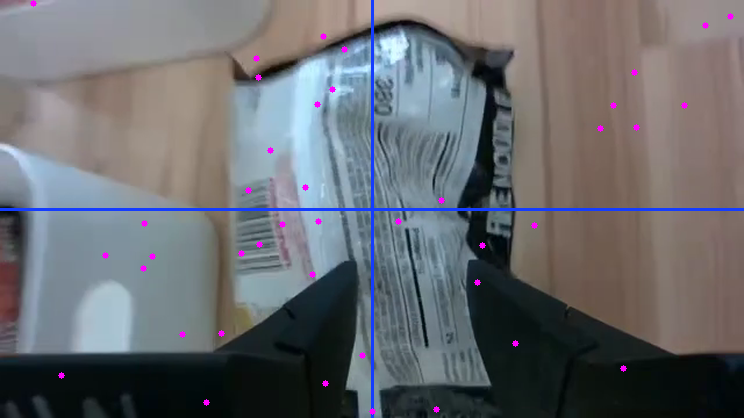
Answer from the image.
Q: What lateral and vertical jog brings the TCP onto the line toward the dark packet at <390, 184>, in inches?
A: 0.2 inches to the left, 1.0 inches up
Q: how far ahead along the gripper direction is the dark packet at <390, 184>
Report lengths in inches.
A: Approximately 0.5 inches
